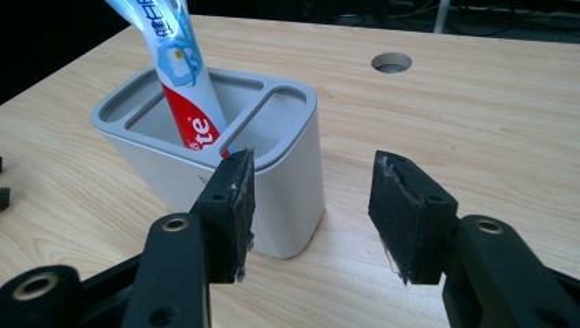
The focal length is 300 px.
Q: Guess how far the point at (419,21) is from the lens. Reply in plain English.
A: Around 1670 millimetres.
Q: Guess how far the point at (443,213) is from the lens. Reply in plain English.
A: Around 71 millimetres.
Q: Guess how far the point at (349,90) is from the lens. Reply in plain English.
A: Around 354 millimetres.
Q: Guess how far the point at (110,160) is from the lens. Reply in plain English.
A: Around 341 millimetres.
Q: Guess how far the point at (73,153) is from the lens. Reply in plain English.
A: Around 360 millimetres.
Q: Guess how far the point at (122,223) is from the lens. Reply in plain English.
A: Around 278 millimetres.
Q: the depth at the point at (203,122)? Reply in plain English.
A: The point at (203,122) sits about 190 millimetres away.
